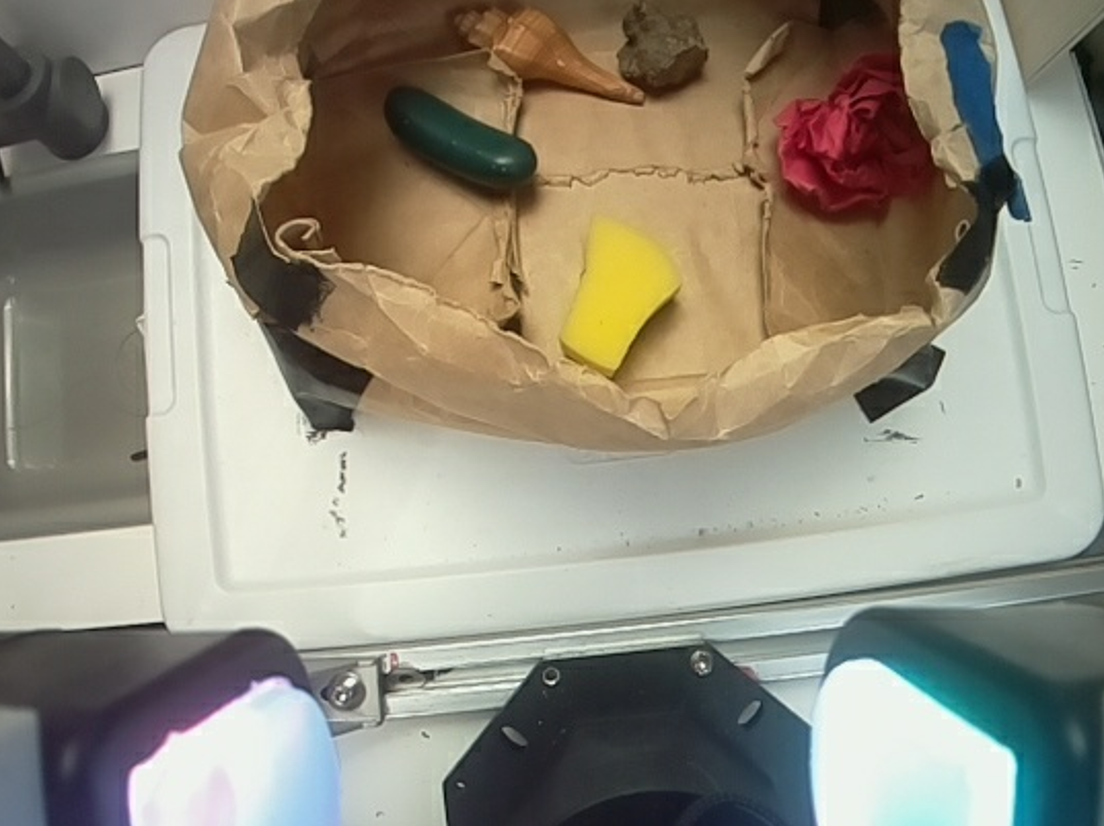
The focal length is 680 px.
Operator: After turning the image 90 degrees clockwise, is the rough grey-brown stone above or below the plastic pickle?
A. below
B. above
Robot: A.
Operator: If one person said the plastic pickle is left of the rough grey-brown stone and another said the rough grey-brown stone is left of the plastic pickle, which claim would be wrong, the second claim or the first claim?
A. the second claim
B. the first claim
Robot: A.
